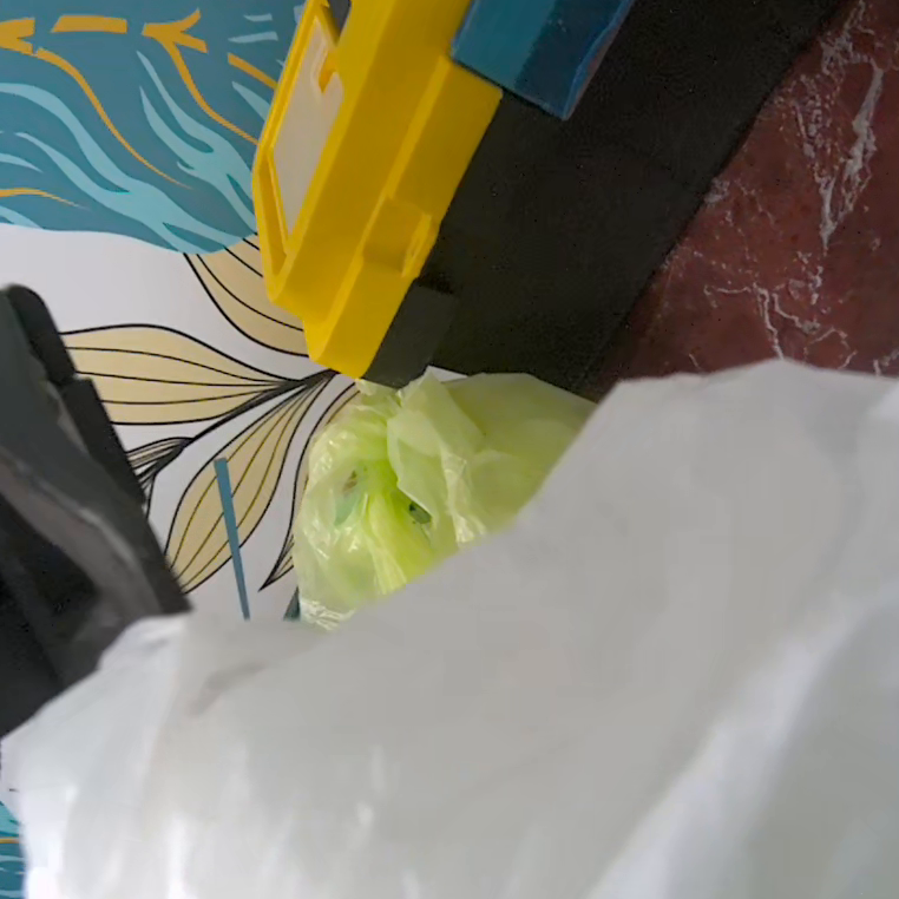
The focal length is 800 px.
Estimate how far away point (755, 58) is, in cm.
34.7
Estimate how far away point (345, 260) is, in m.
0.360
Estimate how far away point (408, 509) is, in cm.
36.8
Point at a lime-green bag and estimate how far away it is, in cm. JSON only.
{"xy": [430, 460], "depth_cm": 34.7}
